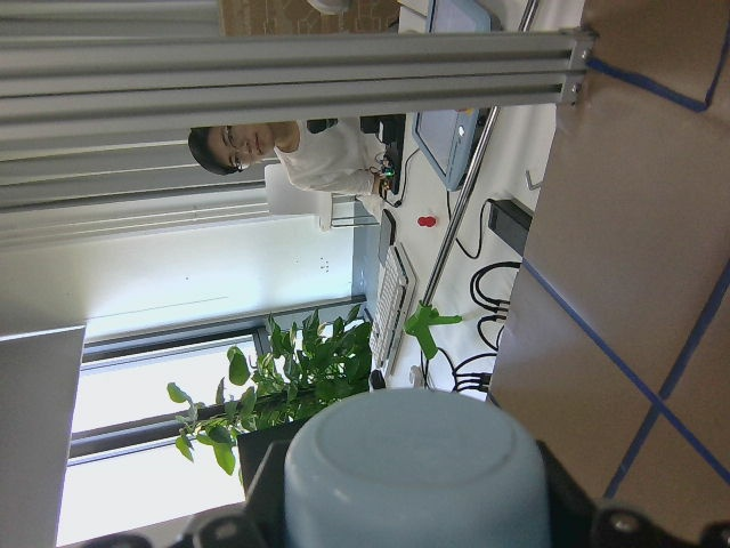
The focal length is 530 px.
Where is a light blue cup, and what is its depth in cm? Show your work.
Location: (404, 468)
Edges: (285, 468), (543, 468)
Apparent size = 543 - 285 = 258 px
Physical size ≈ 5.8 cm
Depth = focal length * physical size / apparent size = 530 * 5.8 / 258 = 11.9 cm
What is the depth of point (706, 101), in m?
0.40
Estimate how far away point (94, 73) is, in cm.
38.3
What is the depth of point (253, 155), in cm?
134.4
